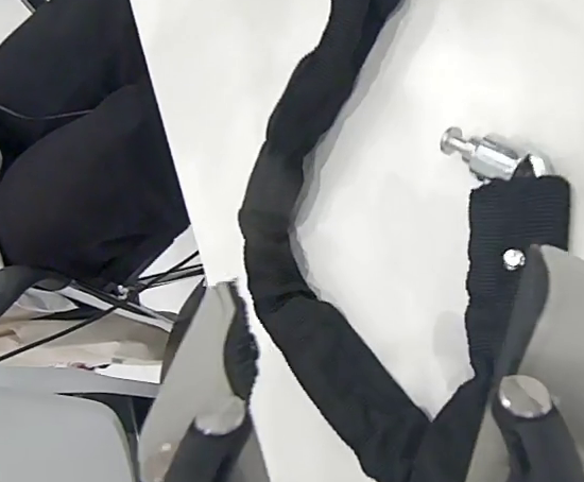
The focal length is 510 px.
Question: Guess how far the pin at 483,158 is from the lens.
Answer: Roughly 6.9 inches.

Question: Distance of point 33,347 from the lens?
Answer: Maybe 31.9 inches.

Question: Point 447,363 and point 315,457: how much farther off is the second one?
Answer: Approximately 2.5 inches.

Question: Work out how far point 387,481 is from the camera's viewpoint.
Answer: Looks like 7.4 inches.

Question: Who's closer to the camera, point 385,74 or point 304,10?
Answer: Point 385,74.

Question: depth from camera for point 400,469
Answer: 7.3 inches or so.

